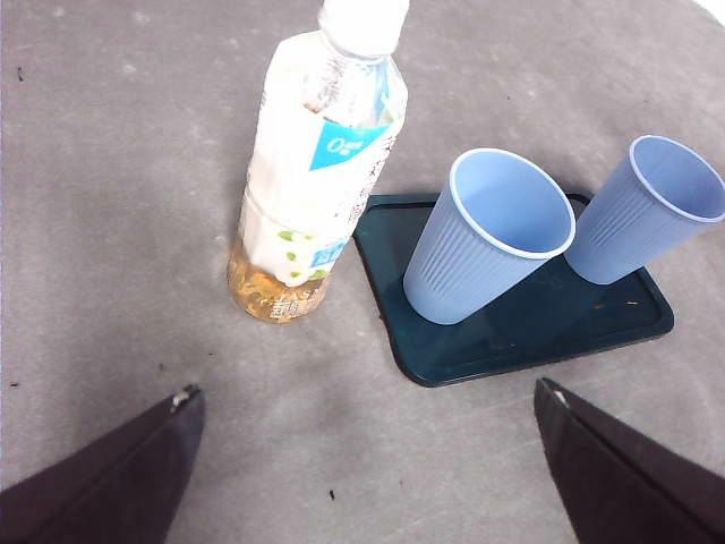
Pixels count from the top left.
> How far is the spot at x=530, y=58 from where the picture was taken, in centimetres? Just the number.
62.1
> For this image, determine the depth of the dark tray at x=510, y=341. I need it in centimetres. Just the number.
38.1
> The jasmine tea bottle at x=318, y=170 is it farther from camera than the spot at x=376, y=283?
no
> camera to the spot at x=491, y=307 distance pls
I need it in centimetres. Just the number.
39.3
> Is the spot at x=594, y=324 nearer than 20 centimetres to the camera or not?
no
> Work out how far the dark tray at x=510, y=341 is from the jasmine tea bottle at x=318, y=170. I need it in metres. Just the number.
0.224
